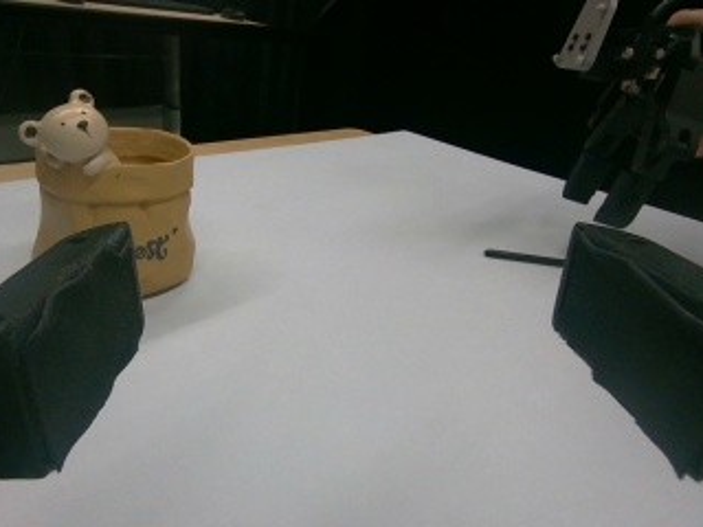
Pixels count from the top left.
Looking through the camera, the point at [387, 334] is about 265 mm away.
Between the pot at [115, 203] and the point at [214, 135], the greater distance from the camera belongs to the point at [214, 135].
The point at [673, 396] appears at a camera distance of 72 mm.
The point at [378, 150] lies at a distance from the pot at [115, 203] of about 450 mm.
The point at [469, 117] sits 1074 mm from the camera.
Taking depth into account, the point at [673, 396] and the point at [633, 446] are 181 mm apart.
The nearer to the camera, of the point at [633, 446] and the point at [176, 97], is the point at [633, 446].
The point at [378, 150] sits 626 mm from the camera.
